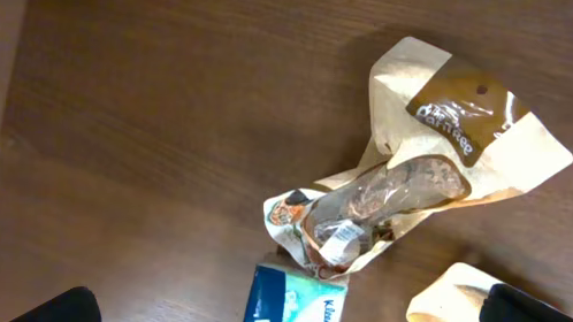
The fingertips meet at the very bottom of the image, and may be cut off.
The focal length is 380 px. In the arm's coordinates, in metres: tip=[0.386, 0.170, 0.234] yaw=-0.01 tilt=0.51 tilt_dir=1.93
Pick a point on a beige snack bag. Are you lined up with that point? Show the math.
Beige snack bag: at (463, 151)
Going straight down, the gripper lands at: (349, 225)
Error right in the picture ≈ 0.084 m
Error up in the picture ≈ 0.057 m
Picture right, in the arm's axes = (cos(yaw), sin(yaw)) = (cos(-0.01), sin(-0.01)) = (1.000, -0.010)
Picture up, in the arm's axes = (-sin(yaw), cos(yaw)) = (0.010, 1.000)
Move = error right * picture right + error up * picture up = 0.084 * (1.000, -0.010) + 0.057 * (0.010, 1.000) = (0.085, 0.056) m
Target = tip + move = (0.386, 0.170) + (0.085, 0.056) = (0.471, 0.226) m
Length of the move = sqrt(0.085^2 + 0.056^2) = 0.102 m
Lined up (within 0.02 m)? 0.102 >= 0.02, so no
